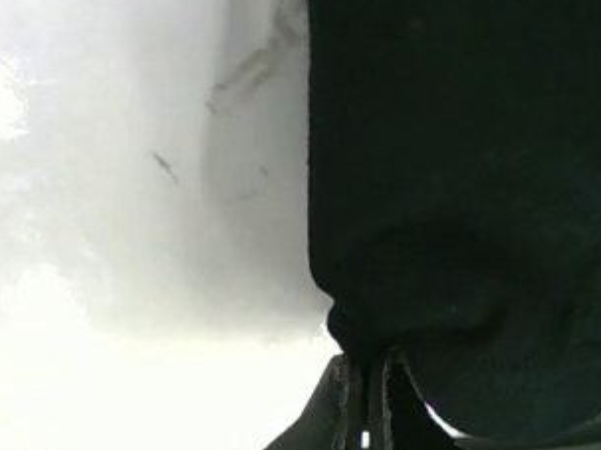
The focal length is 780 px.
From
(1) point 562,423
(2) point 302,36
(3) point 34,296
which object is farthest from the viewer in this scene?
(1) point 562,423

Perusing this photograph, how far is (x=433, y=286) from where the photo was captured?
153 mm

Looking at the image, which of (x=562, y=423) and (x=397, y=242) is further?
(x=562, y=423)

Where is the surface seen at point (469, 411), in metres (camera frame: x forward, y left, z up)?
(0.174, -0.039, -0.043)

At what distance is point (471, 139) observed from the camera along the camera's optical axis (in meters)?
0.138

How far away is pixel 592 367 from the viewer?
0.170 meters

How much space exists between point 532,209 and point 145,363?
8.3 cm

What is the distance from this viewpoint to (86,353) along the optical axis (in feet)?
0.510

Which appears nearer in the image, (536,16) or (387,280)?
(536,16)

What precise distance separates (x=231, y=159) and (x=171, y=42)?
0.023 meters

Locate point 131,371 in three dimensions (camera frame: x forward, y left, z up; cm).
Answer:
(16.0, 3.4, -3.0)

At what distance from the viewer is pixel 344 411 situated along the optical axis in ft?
0.362

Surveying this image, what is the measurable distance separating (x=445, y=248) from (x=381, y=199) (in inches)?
0.70

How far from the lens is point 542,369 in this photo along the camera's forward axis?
16.9cm

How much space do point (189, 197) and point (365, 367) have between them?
0.043 m

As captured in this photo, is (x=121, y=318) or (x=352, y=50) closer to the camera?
(x=352, y=50)

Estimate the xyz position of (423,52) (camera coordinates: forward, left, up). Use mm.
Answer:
(127, -20, 28)

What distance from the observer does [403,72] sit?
129mm

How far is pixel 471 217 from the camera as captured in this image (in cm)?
14.7

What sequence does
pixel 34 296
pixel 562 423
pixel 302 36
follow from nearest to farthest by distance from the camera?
pixel 302 36, pixel 34 296, pixel 562 423

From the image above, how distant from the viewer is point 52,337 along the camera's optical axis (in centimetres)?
15.2

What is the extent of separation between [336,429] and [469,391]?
0.247ft

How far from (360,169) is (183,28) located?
0.125 feet
